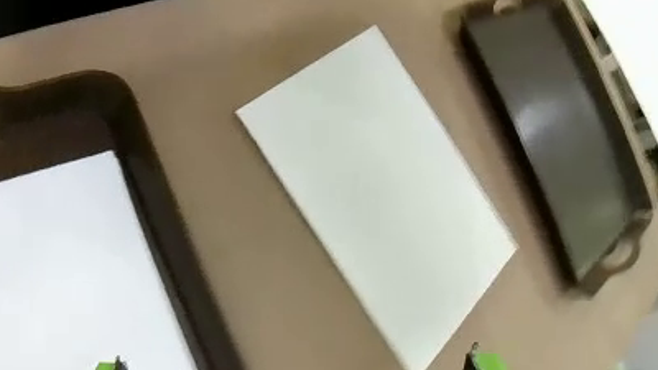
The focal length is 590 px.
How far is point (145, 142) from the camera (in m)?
0.424
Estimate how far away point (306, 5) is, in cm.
57.5
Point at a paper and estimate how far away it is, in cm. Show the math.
Position in the image: (361, 153)
Edge pixels: (305, 68), (466, 314)
Apparent size = √((466 − 305)² + (314 − 68)²) = 294 px
Actual size ≈ 29.9 cm
Depth = focal length × actual size ÷ apparent size = 590 × 29.9 ÷ 294 = 60.0 cm
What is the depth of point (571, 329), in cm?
69.2
